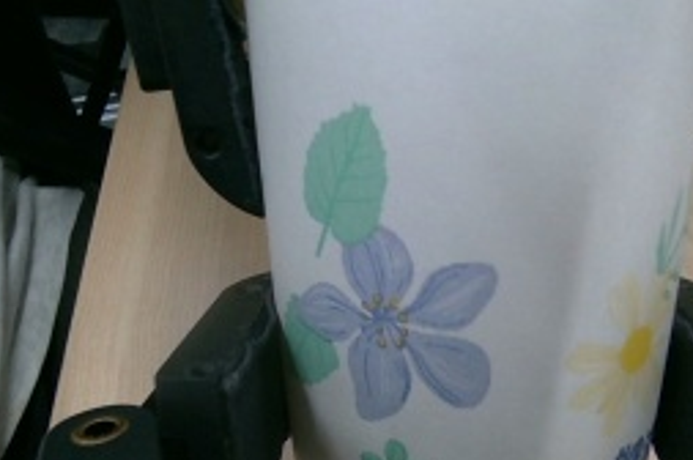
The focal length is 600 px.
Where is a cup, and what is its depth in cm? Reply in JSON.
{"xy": [477, 228], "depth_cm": 6.2}
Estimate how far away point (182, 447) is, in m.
0.068
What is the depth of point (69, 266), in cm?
24.3
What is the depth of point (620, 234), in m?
0.065
